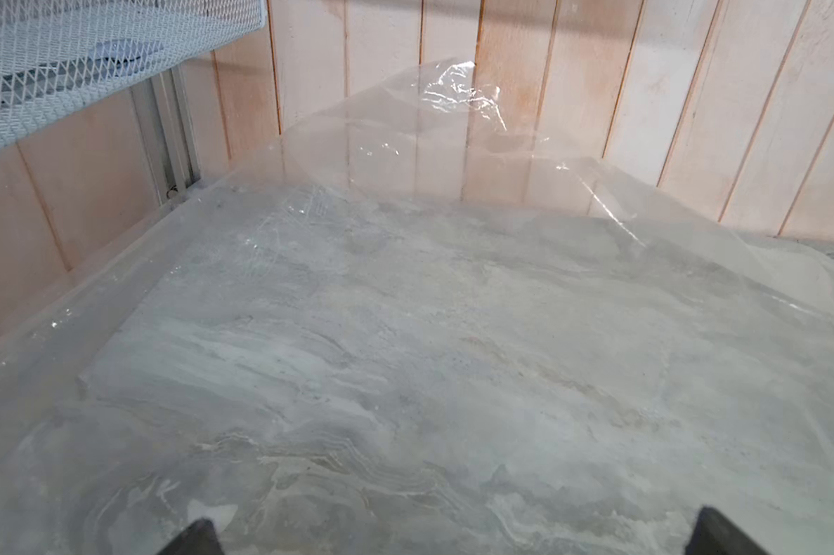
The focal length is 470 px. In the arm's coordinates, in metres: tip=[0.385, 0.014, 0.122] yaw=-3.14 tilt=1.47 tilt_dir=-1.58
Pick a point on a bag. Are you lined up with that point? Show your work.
Bag: pixel (450, 311)
Going straight down, the gripper lands: below the picture
Offset right in the picture ≈ 0.004 m
Offset up in the picture ≈ 0.204 m
Picture right, in the arm's axes = (cos(yaw), sin(yaw)) = (cos(-3.14), sin(-3.14)) = (-1.000, -0.002)
Picture up, in the arm's axes = (-sin(yaw), cos(yaw)) = (0.002, -1.000)
Move = offset right × picture right + offset up × picture up = 0.004 × (-1.000, -0.002) + 0.204 × (0.002, -1.000) = (-0.004, -0.204) m
New position = tip + move = (0.385, 0.014) + (-0.004, -0.204) = (0.381, -0.190) m
Distance to move = √((-0.004)² + (-0.204)²) = 0.204 m
Lined up (within 0.02 m)? 0.204 ≥ 0.02, so no
